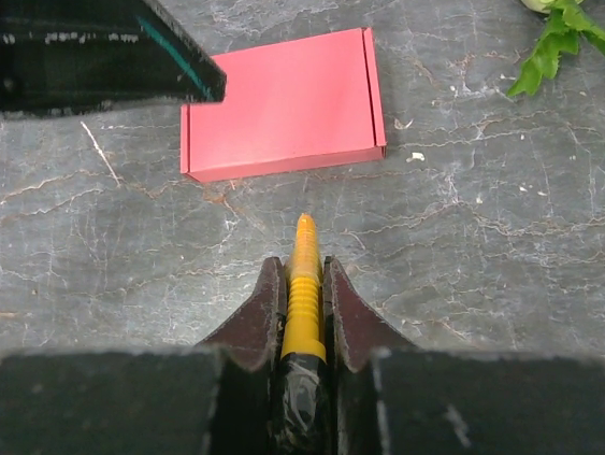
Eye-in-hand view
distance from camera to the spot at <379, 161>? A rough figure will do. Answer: ~27 cm
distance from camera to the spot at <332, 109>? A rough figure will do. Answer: ~25 cm
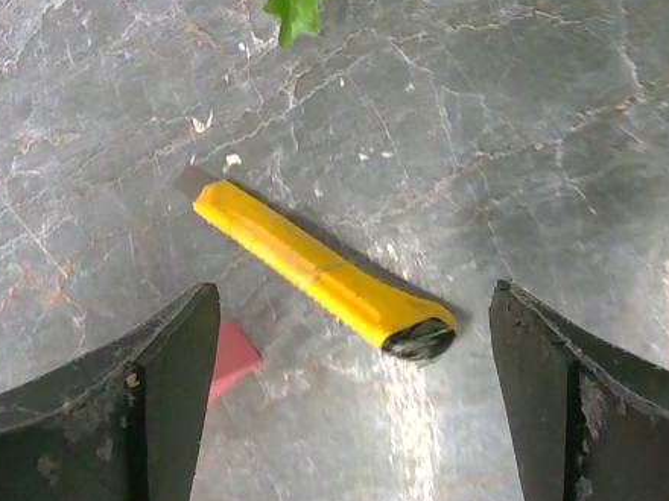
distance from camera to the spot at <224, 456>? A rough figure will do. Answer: ~29 cm
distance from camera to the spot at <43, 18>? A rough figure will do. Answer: ~32 cm
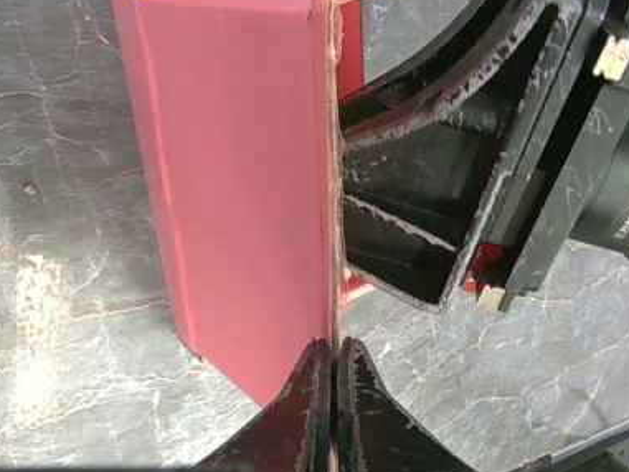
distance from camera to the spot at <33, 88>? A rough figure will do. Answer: ~20 cm
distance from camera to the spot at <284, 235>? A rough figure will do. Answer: ~16 cm
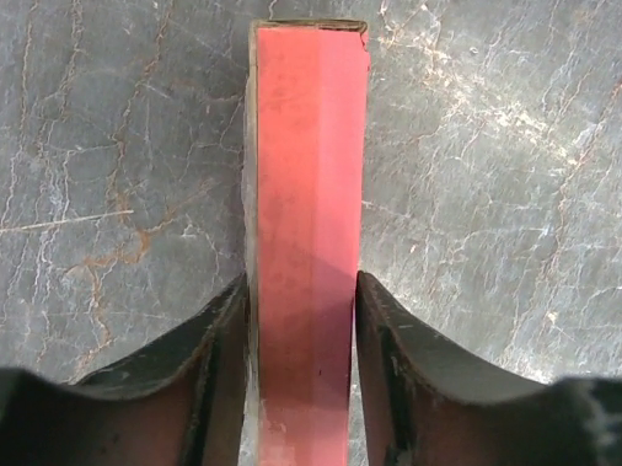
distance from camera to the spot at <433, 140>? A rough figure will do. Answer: ~19 cm
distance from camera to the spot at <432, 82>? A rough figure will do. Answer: ~19 cm
